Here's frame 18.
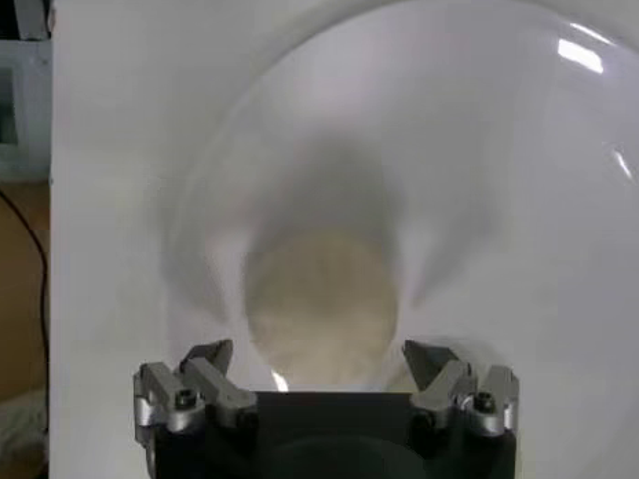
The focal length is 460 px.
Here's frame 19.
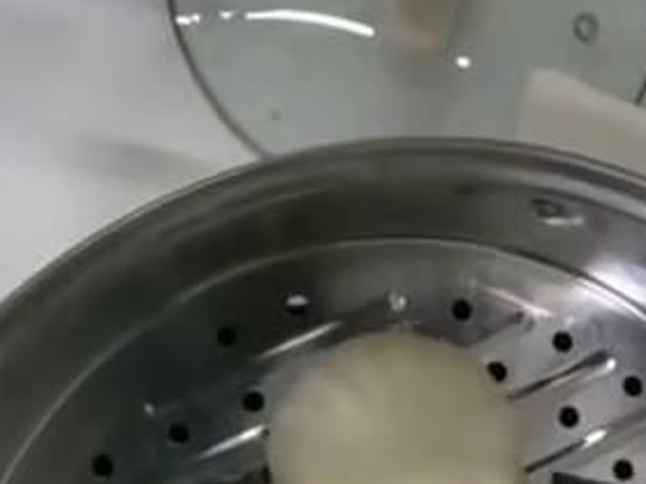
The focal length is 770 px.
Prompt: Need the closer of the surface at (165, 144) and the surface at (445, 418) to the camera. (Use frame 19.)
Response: surface at (445, 418)

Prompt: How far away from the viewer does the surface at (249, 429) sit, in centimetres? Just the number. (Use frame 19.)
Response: 24.2

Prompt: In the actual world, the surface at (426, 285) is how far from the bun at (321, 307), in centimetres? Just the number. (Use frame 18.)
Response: 6.1

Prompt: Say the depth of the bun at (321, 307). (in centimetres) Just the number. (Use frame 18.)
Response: 25.1

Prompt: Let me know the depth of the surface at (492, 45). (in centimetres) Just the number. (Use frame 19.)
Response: 44.2

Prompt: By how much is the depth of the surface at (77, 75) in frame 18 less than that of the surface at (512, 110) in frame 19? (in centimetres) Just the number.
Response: 18.3

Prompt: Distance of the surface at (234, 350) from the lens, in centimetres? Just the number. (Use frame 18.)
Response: 24.9

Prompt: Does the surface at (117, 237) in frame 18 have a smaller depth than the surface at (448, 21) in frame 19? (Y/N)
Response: Y.

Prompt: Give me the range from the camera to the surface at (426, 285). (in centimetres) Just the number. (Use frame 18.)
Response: 26.0

